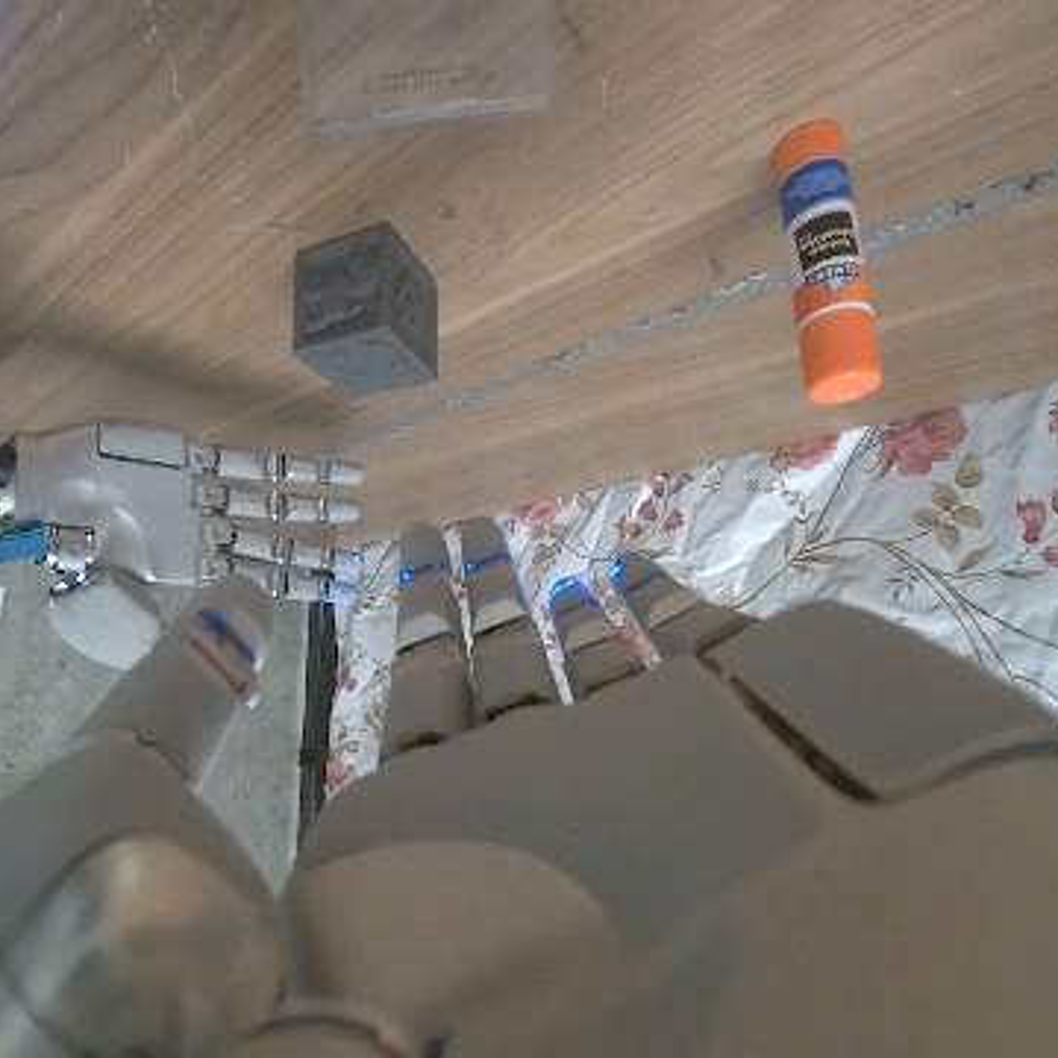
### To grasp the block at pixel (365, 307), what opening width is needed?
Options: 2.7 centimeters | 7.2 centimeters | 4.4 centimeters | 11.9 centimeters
7.2 centimeters

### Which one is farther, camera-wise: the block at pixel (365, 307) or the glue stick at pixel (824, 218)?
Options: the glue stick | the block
the block

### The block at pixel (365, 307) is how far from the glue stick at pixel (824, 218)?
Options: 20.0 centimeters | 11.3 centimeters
20.0 centimeters

